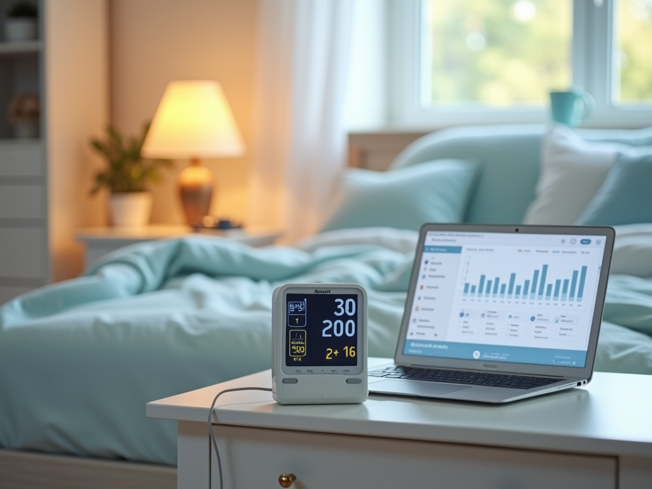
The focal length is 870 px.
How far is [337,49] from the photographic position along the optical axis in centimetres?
331

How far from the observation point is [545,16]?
3.38 meters

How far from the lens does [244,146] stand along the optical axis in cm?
370

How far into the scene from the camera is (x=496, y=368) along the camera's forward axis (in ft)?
3.44

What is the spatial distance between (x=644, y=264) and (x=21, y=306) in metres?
1.30

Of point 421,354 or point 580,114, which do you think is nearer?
point 421,354

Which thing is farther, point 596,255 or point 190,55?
point 190,55

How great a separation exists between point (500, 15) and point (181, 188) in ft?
4.71

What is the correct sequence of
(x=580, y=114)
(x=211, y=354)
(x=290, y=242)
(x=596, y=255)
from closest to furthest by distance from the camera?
1. (x=596, y=255)
2. (x=211, y=354)
3. (x=580, y=114)
4. (x=290, y=242)

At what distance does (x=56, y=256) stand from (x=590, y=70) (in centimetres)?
221

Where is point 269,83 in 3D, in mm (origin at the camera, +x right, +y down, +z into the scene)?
(-224, -642, 3471)

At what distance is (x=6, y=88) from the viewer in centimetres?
392

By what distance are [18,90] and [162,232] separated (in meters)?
1.15

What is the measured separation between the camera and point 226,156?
147 inches

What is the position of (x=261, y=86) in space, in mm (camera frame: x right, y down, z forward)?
(-258, -633, 3486)

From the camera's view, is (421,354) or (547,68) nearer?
(421,354)

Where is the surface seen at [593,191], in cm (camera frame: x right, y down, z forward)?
(70, -14, 229)

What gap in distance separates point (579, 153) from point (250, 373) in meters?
1.32

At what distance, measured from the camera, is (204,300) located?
71.4 inches

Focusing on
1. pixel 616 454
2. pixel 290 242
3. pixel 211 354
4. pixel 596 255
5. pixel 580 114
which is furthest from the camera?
pixel 290 242

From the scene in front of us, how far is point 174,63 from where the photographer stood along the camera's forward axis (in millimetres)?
3816

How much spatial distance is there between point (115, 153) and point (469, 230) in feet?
8.99

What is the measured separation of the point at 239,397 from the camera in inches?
36.9
